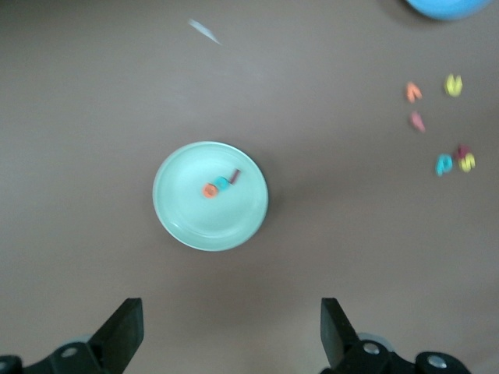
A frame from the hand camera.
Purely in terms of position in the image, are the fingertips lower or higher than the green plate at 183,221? The fingertips are lower in the image.
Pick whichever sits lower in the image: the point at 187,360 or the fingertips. The point at 187,360 is lower in the image.
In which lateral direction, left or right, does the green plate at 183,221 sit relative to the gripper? Confirmed: left.
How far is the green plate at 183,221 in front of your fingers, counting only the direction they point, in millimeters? It's 385 millimeters.
